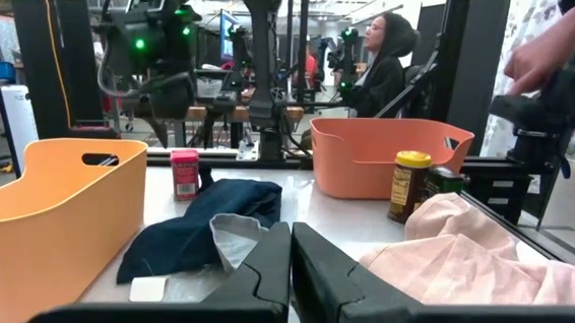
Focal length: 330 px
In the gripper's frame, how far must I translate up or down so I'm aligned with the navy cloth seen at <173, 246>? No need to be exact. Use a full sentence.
The up/down offset of the navy cloth seen at <173, 246> from the tool axis, in gripper coordinates, is 16 centimetres down.
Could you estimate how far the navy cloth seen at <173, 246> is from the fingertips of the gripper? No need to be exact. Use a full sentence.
The distance from the fingertips to the navy cloth seen at <173, 246> is 33 centimetres.
